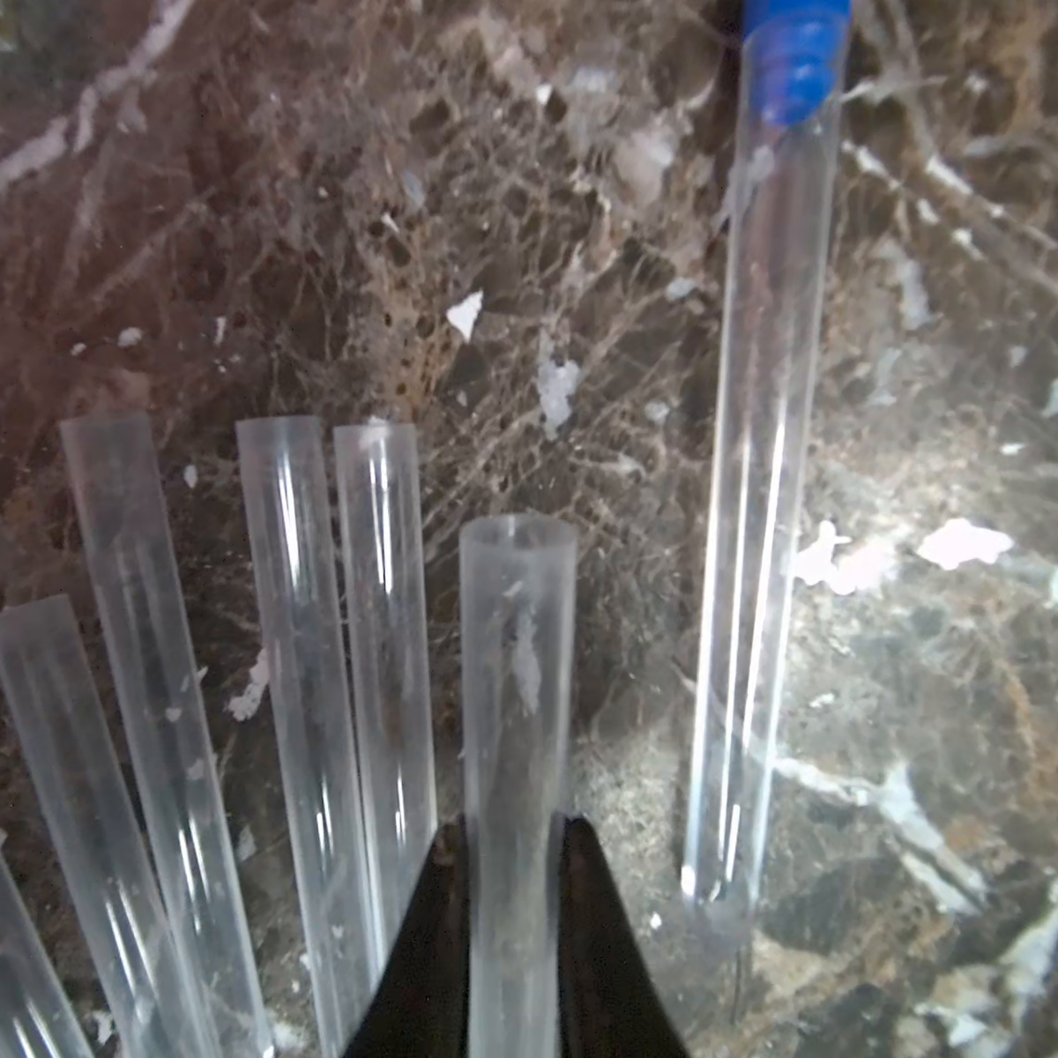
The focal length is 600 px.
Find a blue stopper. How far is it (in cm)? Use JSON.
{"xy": [795, 54], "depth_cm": 9.1}
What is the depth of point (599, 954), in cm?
6.7
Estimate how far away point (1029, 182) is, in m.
0.100
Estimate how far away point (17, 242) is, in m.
0.123
